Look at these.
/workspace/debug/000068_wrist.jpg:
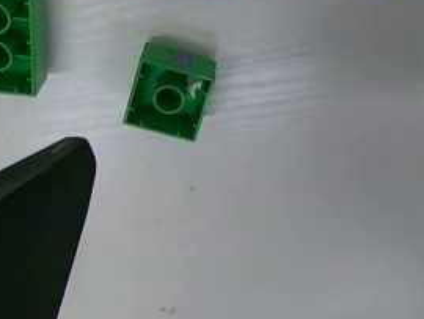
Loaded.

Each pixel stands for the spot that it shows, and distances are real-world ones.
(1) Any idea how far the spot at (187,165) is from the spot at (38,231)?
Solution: My estimate is 177 millimetres.
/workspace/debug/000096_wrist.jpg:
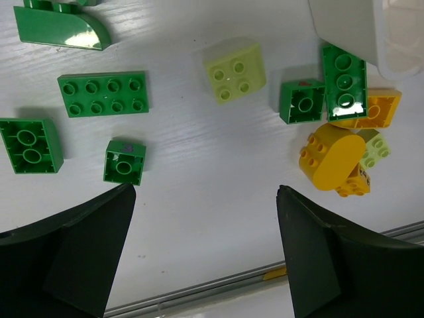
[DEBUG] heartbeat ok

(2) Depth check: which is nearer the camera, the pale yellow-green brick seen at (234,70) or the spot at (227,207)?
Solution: That would be the pale yellow-green brick seen at (234,70).
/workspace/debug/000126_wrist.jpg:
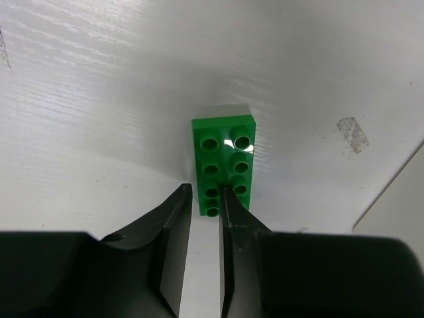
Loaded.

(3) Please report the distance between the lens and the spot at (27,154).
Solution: It's 133 millimetres away.
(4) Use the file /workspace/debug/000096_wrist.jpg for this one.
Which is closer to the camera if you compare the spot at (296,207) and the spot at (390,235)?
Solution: Pretty sure it's the spot at (296,207).
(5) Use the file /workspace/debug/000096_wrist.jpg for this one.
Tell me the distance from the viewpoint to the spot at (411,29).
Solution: It's 168 millimetres away.
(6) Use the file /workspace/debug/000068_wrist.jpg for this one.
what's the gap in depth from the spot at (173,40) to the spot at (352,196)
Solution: About 43 millimetres.
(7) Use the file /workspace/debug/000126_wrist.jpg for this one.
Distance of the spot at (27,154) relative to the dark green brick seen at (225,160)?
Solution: Straight line: 103 millimetres.
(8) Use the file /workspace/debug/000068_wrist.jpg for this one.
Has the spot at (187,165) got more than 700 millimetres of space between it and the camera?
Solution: no
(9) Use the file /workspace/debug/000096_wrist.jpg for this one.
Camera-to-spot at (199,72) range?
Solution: The camera is 212 millimetres from the spot at (199,72).
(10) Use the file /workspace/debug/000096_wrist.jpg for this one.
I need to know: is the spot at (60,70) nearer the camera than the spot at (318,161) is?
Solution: yes
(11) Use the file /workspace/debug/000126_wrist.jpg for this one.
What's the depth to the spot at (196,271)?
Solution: Looks like 217 millimetres.
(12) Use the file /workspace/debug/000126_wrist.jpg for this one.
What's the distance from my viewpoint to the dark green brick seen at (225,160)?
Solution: The depth is 138 millimetres.
